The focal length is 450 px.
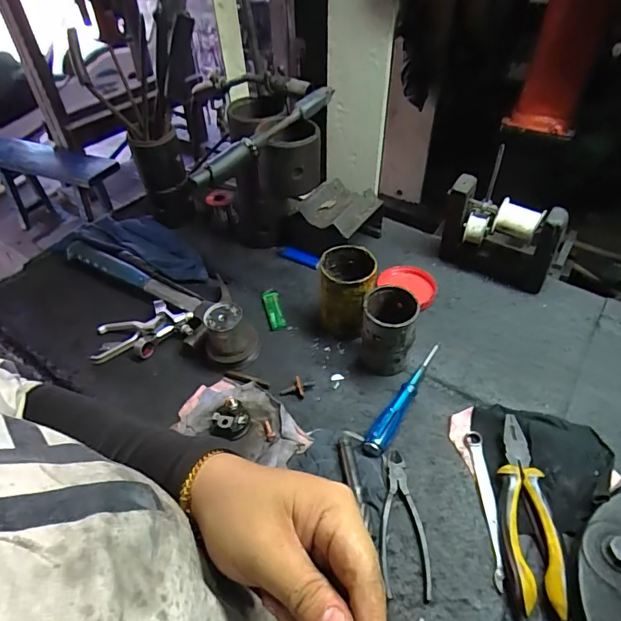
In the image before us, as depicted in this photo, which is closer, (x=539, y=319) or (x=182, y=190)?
(x=539, y=319)

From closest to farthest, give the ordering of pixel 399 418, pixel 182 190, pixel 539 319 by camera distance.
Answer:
1. pixel 399 418
2. pixel 539 319
3. pixel 182 190

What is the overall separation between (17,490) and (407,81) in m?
1.063

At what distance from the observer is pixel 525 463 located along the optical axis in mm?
499

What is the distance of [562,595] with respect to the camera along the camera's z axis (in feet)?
1.326

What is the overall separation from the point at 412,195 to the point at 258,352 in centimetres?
83.3

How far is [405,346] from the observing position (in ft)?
1.871

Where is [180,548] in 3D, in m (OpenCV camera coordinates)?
(-0.059, 0.108, 0.205)

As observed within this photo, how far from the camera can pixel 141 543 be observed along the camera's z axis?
191mm

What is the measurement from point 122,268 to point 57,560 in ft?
2.184

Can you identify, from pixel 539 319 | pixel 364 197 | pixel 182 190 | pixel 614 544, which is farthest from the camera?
pixel 182 190

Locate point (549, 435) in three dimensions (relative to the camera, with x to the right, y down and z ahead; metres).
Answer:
(0.277, 0.146, 0.526)

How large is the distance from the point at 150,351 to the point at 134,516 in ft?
1.600

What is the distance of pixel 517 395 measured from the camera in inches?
22.96

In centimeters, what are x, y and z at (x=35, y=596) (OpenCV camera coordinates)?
(-9.3, 9.6, 15.3)

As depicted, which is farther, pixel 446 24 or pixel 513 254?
pixel 446 24

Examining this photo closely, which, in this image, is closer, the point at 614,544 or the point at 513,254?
the point at 614,544

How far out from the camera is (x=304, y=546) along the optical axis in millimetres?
214

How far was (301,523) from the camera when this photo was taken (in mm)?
215

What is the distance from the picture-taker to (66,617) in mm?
156

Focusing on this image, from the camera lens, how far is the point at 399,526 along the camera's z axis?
0.476 meters

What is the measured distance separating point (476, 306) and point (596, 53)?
49.5 cm

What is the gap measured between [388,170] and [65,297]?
90.0 cm
